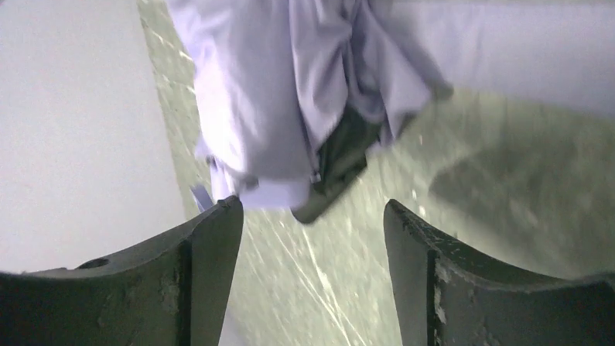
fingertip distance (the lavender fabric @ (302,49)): 6.5 cm
